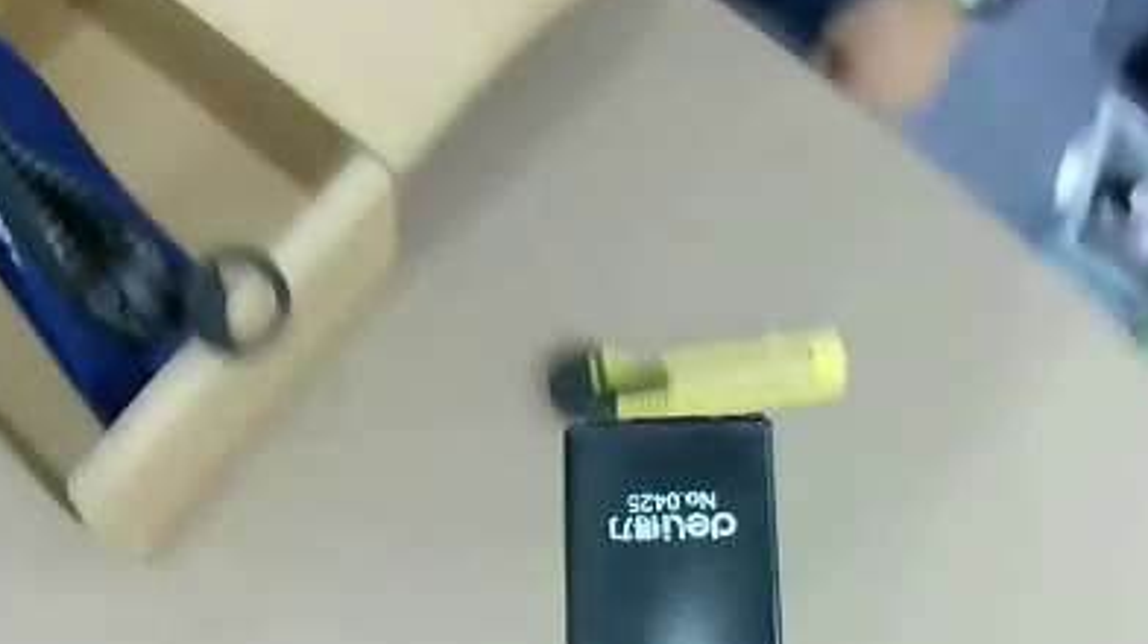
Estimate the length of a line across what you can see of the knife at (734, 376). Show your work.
Physical span ≈ 14.5 cm
Opposite edges: (552, 389), (847, 368)
Apparent span = √((847 - 552)² + (389 - 368)²) = 296 px
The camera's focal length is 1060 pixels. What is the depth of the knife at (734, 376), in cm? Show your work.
Distance from the camera = focal length · physical span / apparent span = 1060 · 14.5 / 296 = 51.9 cm
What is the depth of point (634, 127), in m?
0.521
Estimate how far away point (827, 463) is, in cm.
50.9
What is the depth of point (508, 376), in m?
0.479
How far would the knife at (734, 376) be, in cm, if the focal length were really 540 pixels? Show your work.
Distance from the camera = focal length · physical span / apparent span = 540 · 14.5 / 296 = 26.5 cm
